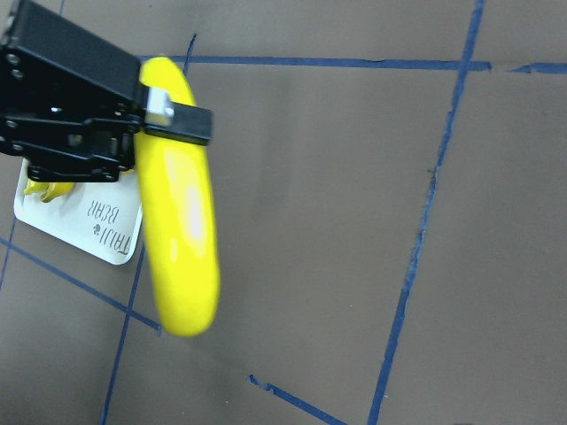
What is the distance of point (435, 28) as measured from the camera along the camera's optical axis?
1.415 ft

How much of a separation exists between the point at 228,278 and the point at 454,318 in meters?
0.282

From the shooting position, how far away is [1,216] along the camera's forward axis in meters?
0.878

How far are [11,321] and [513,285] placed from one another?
88.6 centimetres

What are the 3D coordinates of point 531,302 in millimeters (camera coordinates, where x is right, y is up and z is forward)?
(220, -82, 365)

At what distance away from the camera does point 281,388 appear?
487mm

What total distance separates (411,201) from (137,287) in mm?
435

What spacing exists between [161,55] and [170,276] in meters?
0.511

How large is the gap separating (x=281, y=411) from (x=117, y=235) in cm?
38.2

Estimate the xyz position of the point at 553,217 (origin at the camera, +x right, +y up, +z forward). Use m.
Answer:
(0.238, -0.006, 0.362)

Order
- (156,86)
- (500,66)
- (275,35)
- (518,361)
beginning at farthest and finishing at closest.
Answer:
(275,35) > (500,66) > (518,361) > (156,86)

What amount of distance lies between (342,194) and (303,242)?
2.93 inches

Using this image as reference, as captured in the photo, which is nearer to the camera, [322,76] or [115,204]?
[322,76]

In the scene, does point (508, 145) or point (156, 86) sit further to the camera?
point (508, 145)

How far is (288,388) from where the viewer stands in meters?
0.483

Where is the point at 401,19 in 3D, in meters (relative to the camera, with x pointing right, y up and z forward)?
(0.129, 0.212, 0.452)

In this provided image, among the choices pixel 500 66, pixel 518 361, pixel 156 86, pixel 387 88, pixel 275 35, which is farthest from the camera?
pixel 275 35

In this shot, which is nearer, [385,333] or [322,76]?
[385,333]

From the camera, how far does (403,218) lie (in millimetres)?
430

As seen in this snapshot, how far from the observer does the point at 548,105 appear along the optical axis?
14.61 inches

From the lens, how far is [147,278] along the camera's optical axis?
24.61 inches

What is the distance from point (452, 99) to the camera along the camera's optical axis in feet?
1.364

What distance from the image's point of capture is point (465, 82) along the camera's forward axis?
411 millimetres
